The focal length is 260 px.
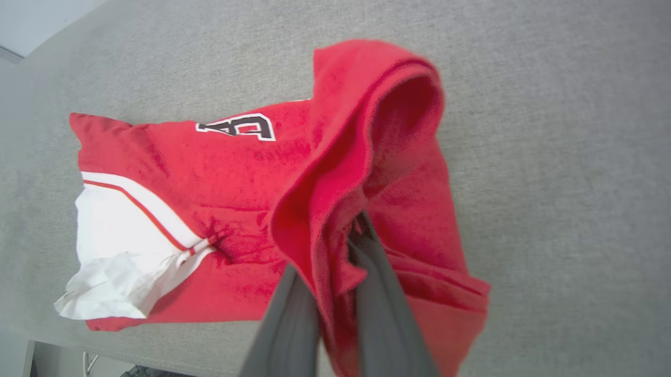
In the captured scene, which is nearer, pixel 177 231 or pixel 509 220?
pixel 509 220

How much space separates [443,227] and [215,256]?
6.03 inches

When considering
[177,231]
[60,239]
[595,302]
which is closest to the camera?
[595,302]

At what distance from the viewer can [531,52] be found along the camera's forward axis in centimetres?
15.2

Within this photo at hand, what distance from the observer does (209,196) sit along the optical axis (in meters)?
0.189

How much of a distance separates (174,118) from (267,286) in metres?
0.170

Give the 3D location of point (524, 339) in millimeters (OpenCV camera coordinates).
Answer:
(103, 83, 133)

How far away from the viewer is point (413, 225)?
14.4 cm

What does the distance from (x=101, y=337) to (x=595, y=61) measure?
1.421 feet

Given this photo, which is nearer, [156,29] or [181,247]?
[181,247]

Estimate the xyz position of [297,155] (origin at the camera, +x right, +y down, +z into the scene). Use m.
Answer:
(-0.025, -0.020, 0.173)

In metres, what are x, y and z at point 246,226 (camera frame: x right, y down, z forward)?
(-0.061, 0.029, 0.179)

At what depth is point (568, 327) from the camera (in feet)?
0.421

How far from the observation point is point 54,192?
267 mm

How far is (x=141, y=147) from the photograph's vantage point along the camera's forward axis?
0.207 meters

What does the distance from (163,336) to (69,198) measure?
183mm

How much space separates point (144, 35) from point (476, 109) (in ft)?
1.150

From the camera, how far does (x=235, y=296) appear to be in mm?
177

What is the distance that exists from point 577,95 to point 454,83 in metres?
0.067

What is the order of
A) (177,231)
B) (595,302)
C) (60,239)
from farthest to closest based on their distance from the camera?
(60,239)
(177,231)
(595,302)

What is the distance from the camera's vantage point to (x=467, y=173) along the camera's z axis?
0.491ft

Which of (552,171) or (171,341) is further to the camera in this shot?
(171,341)

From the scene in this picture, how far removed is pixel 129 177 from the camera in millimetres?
204
